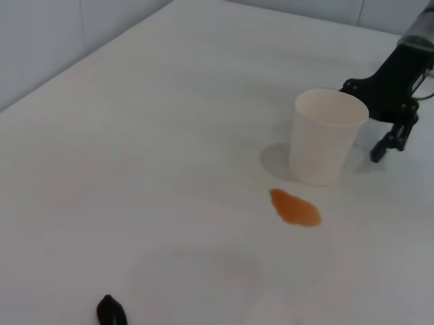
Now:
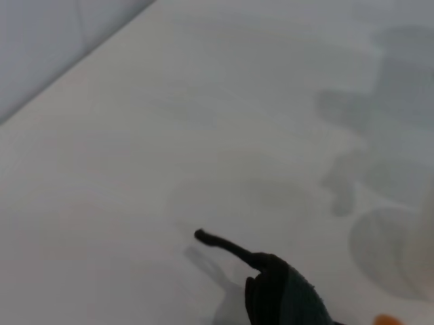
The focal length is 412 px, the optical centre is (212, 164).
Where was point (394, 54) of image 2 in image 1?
[301, 68]
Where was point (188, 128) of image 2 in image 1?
[160, 102]
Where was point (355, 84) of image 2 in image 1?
[273, 83]
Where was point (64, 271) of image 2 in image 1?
[86, 166]
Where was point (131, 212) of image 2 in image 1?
[125, 141]
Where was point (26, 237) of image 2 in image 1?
[60, 150]
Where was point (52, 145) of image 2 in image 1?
[70, 107]
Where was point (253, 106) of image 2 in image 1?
[205, 92]
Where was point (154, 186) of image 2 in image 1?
[139, 130]
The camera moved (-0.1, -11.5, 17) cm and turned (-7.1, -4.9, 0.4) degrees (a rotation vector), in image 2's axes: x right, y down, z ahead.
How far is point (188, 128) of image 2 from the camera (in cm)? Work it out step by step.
In image 1: (160, 102)
Lens distortion: small
With the camera's turn undone = (160, 102) rotated by (7.1, 4.9, -0.4) degrees = (194, 49)
Parallax in y = 49 − 128 = -79 px
Pixels from centre = 49 − 164 = -115 px
Depth = (focal length × move down − pixels from centre × move ahead) ÷ parallax = (412 × (-11.5) − (-115) × 17) ÷ (-79) = (-4738 − (-1955)) ÷ (-79) = -2783 ÷ (-79) = 35.2 cm
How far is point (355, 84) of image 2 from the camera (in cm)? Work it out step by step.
In image 1: (273, 83)
Lens distortion: small
With the camera's turn undone = (273, 83) rotated by (7.1, 4.9, -0.4) degrees = (312, 26)
Parallax in y = 26 − 84 = -58 px
Pixels from centre = 26 − 164 = -138 px
Depth = (focal length × move down − pixels from centre × move ahead) ÷ parallax = (412 × (-11.5) − (-138) × 17) ÷ (-58) = (-4738 − (-2346)) ÷ (-58) = -2392 ÷ (-58) = 41.2 cm
